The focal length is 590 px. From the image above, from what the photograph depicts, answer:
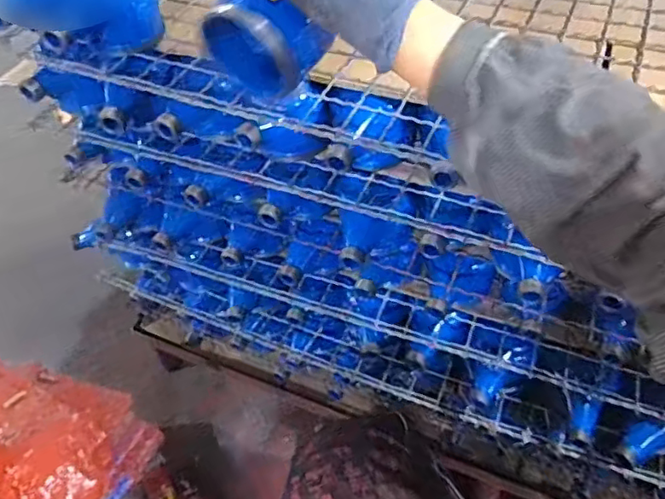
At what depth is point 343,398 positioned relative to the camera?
2.965 feet

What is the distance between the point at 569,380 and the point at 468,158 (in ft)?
1.252

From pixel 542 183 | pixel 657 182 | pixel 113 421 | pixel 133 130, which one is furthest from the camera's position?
pixel 113 421

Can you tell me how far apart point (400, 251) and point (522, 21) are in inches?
10.89

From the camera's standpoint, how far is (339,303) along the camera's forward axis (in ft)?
2.437

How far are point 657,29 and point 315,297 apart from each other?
474 millimetres

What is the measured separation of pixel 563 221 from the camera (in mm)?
349

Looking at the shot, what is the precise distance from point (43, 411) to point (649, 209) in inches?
27.68

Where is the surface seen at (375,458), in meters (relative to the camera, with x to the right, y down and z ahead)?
(0.039, 0.182, 0.535)

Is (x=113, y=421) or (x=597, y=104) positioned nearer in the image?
(x=597, y=104)

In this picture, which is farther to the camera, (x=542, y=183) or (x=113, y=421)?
(x=113, y=421)

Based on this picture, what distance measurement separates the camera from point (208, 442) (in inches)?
41.36

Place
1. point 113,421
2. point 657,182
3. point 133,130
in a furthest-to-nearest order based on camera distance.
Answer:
point 113,421, point 133,130, point 657,182

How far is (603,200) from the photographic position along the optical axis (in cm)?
32.9

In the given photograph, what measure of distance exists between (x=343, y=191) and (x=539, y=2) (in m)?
0.285

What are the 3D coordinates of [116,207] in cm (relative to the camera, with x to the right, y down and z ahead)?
(-27.8, -5.7, 77.2)

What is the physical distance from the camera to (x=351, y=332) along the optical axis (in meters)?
0.791

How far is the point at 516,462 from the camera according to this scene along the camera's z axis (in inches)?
32.44

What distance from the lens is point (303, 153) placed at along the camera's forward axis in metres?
0.598

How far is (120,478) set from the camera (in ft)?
2.495

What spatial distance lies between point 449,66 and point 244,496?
888 mm

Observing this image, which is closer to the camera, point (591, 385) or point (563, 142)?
point (563, 142)

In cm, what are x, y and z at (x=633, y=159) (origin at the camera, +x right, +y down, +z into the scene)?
(16.5, -5.0, 31.4)
